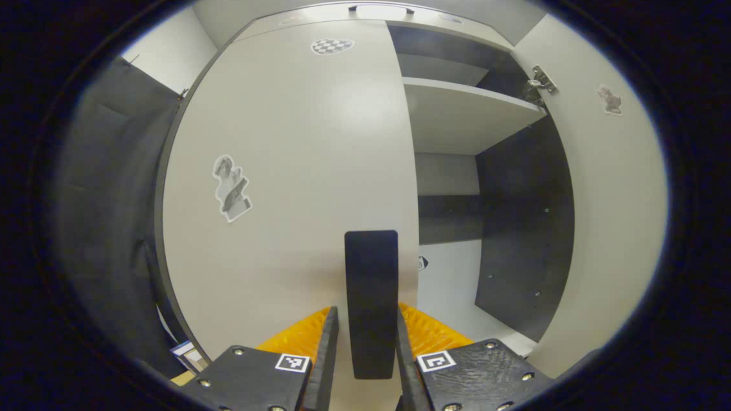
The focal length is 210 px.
The shoe cabinet near (465, 117) appears at a camera distance of 0.274 m.
The distance from the camera to the surface at (465, 182) is 0.469 m.
Seen from the camera, the surface at (506, 106) lies at a depth of 0.215 m.
The surface at (213, 266) has a depth from the camera of 0.139 m.
In camera coordinates, the surface at (331, 204) has a depth of 0.146 m.
When the surface at (390, 183) and the surface at (393, 338) are compared by distance to the camera, the closer is the surface at (393, 338).
In this image, the depth of the surface at (493, 218) is roughly 0.407 m.
